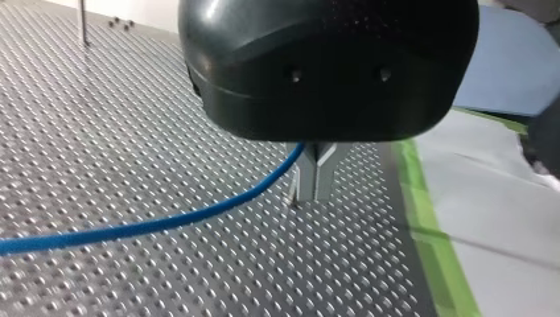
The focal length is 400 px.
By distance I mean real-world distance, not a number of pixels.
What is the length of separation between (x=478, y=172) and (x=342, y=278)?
0.390m

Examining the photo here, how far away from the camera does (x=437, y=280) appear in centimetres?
44.3

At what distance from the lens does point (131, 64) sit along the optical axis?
2.243 ft

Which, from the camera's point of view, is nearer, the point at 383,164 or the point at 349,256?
the point at 349,256

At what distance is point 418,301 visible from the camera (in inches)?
16.19

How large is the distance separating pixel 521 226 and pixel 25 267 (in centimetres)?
60.3

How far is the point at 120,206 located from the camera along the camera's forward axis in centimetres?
42.1

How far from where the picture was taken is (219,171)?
509 millimetres

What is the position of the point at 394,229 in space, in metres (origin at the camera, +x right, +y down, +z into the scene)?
(0.136, 0.072, 0.498)

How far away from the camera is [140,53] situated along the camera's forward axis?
2.373ft

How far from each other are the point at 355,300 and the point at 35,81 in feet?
1.726

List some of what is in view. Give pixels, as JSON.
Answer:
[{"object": "blue cable", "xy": [164, 225]}]

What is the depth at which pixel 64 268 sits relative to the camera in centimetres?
34.9

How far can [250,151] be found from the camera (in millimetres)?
558

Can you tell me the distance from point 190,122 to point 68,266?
28.2 cm

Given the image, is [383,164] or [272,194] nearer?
[272,194]

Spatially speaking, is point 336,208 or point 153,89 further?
point 153,89

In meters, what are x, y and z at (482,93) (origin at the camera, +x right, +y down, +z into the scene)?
(0.462, -0.182, 0.939)
